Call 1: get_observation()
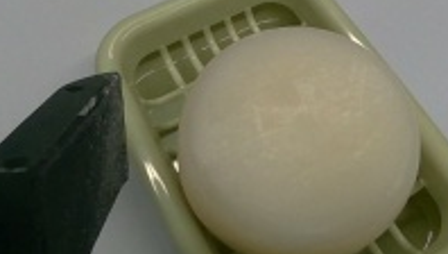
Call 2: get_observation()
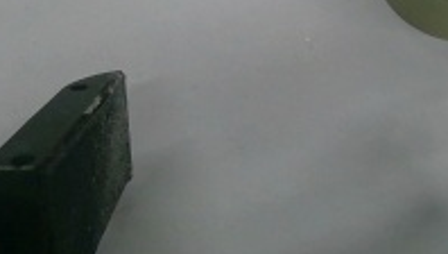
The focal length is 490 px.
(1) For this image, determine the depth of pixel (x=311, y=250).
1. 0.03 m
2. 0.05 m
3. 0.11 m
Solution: 3.
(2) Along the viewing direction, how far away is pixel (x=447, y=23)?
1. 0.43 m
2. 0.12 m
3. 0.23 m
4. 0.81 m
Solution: 2.
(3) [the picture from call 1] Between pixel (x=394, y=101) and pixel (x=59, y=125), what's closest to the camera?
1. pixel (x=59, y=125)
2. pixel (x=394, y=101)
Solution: 1.
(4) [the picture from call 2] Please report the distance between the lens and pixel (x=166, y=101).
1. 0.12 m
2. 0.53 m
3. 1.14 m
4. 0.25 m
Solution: 1.
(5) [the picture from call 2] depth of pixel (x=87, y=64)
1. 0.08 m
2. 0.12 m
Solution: 2.
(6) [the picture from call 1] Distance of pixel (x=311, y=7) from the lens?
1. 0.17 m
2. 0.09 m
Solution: 1.
